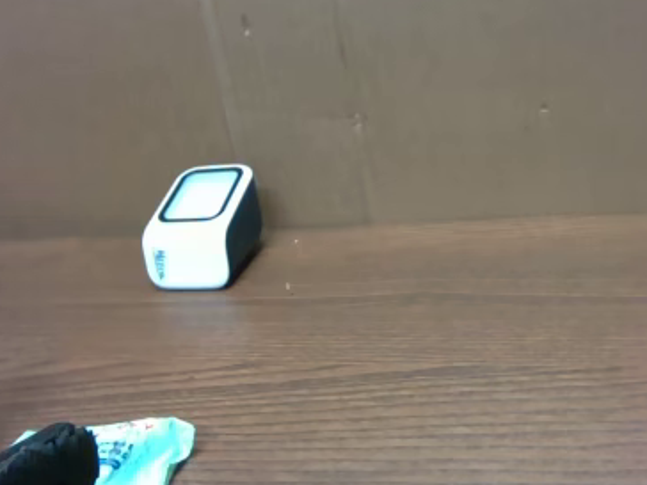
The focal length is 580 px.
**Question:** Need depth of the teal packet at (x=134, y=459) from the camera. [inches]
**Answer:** 13.6

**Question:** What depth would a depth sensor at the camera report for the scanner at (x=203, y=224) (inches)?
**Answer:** 22.5

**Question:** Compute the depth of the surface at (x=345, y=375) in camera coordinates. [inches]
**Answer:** 16.5

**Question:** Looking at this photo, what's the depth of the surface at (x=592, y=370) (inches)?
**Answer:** 14.5

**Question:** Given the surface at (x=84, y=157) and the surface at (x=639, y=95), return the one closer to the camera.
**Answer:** surface at (x=639, y=95)

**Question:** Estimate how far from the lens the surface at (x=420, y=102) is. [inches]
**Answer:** 23.3

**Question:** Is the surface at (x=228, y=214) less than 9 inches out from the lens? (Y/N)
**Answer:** N

